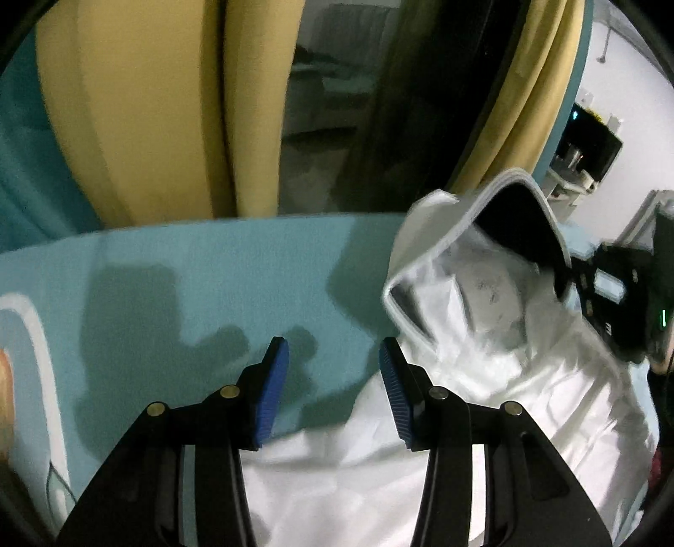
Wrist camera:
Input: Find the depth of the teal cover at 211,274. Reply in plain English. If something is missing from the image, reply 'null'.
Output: About 0.175 m.
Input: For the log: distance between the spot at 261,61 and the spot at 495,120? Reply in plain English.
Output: I'd say 0.715 m.
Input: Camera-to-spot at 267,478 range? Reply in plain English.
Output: Maybe 0.107 m.
